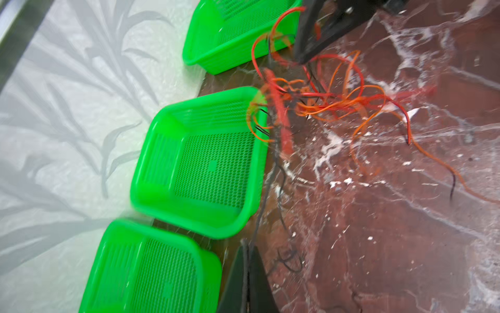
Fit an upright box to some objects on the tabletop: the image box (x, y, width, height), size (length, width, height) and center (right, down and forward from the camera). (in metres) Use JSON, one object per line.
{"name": "green plastic basket", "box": [131, 87, 136, 152], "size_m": [0.373, 0.261, 0.099], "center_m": [-0.113, 0.011, 0.419]}

